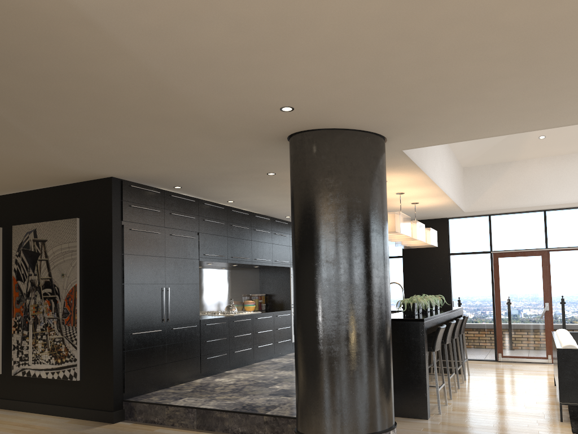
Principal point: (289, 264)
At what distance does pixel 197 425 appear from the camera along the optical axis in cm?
514

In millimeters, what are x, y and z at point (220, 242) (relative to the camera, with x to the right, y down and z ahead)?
(-1024, -338, 7438)

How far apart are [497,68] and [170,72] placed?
2.00 meters

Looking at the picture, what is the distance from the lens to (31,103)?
3.43 meters

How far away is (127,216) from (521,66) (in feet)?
14.2

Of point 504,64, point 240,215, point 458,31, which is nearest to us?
point 458,31

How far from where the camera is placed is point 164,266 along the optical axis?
6.30 m

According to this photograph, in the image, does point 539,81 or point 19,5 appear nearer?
point 19,5

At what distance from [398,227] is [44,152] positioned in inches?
150

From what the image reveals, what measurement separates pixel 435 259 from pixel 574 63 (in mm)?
6888

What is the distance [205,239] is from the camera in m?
7.10

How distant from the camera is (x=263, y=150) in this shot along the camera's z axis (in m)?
4.73

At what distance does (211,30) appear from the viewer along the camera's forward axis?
2533mm

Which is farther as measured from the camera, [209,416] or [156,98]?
[209,416]

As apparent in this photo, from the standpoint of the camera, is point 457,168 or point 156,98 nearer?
point 156,98

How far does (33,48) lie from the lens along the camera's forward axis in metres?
2.67

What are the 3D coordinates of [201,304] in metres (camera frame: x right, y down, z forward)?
(-1.42, 0.65, 8.10)

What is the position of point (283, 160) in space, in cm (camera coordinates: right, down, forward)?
(-6, -107, 512)

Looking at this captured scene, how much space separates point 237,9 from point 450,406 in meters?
5.03

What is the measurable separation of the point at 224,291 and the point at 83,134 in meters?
4.89

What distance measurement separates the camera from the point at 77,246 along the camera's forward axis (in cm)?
578

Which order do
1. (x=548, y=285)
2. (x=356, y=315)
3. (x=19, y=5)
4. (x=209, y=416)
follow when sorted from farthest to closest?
1. (x=548, y=285)
2. (x=209, y=416)
3. (x=356, y=315)
4. (x=19, y=5)

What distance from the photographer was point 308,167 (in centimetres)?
415
